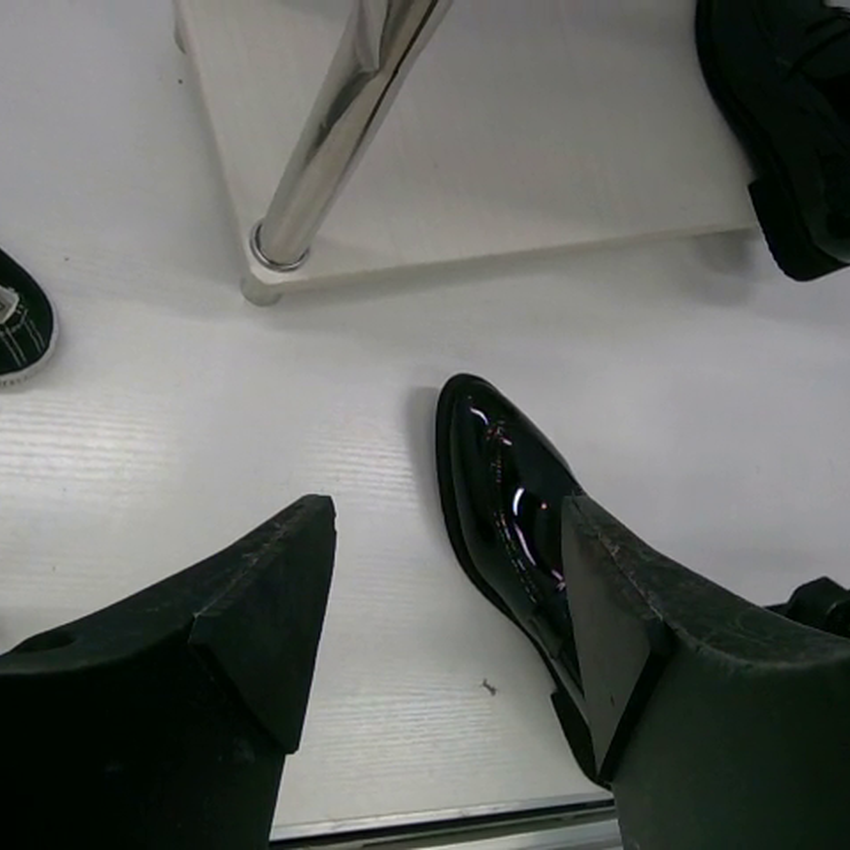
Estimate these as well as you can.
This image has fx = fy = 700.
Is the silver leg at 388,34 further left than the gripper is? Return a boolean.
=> True
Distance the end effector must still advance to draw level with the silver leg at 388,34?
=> 0.134 m
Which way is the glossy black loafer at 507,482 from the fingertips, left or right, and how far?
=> Right by 0.025 m
